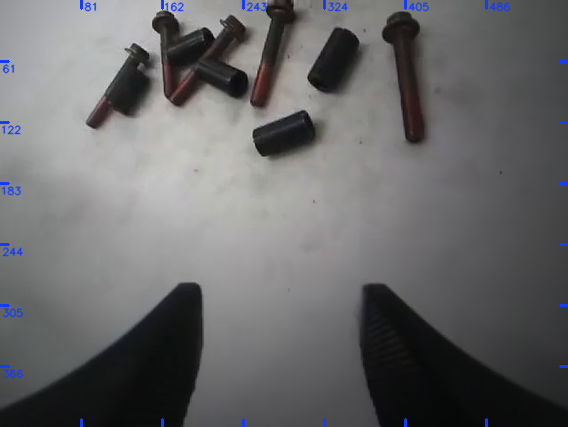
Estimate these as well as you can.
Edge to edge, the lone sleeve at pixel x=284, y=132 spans 2 cm.
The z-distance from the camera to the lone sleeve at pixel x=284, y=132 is 25 cm.
